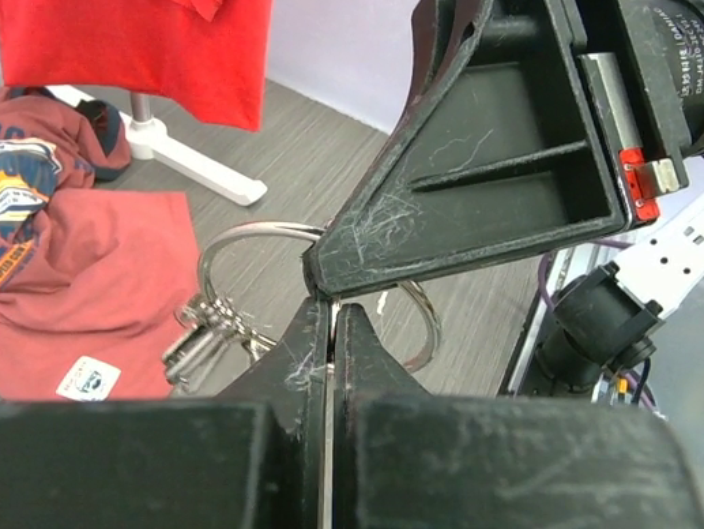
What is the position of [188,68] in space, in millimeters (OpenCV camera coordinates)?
(-173, -207, 552)

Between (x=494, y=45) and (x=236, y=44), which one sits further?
(x=236, y=44)

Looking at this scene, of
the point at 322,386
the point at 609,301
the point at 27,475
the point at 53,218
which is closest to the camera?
the point at 27,475

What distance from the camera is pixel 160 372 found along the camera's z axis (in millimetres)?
498

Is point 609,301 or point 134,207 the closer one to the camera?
point 609,301

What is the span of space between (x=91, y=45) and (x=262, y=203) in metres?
0.255

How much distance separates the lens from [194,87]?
56.5 centimetres

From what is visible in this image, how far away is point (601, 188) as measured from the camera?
139 mm

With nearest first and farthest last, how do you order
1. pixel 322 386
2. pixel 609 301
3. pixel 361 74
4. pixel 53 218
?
1. pixel 322 386
2. pixel 609 301
3. pixel 53 218
4. pixel 361 74

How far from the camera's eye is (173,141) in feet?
2.233

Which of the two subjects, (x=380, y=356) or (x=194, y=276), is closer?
(x=380, y=356)

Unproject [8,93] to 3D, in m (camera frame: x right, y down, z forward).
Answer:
(-0.435, -0.217, 0.652)

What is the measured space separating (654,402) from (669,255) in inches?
8.18

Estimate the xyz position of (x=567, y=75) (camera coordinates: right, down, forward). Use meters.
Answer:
(0.057, -0.050, 0.141)

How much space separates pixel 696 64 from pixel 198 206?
1.856ft

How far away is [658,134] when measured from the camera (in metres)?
0.139

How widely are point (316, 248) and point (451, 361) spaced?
46.8cm

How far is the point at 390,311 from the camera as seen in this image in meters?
0.598

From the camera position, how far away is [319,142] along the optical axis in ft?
2.496

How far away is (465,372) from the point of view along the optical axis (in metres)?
0.566

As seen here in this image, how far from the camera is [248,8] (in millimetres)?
500

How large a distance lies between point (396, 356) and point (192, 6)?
0.398m

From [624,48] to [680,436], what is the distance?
0.549 meters
